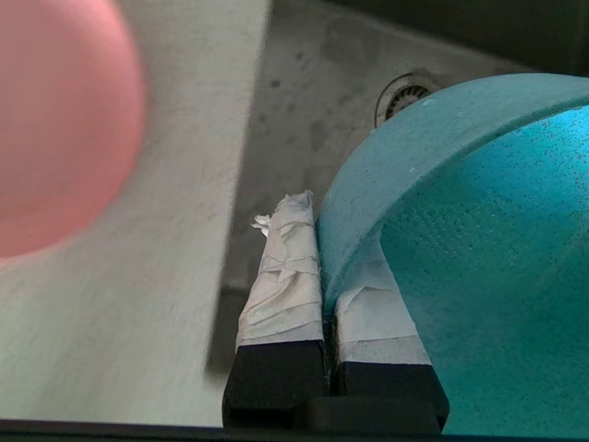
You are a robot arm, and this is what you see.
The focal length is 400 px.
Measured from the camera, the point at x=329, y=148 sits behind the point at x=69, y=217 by 28.5 cm.
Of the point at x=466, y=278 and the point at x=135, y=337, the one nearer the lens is the point at x=466, y=278.
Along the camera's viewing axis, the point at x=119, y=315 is 28.3 cm out.
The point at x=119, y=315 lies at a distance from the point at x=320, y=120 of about 36.0 cm.
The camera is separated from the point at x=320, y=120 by 53.3 cm.
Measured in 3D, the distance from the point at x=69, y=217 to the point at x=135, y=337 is 9.9 cm.
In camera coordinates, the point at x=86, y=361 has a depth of 28.0 cm.
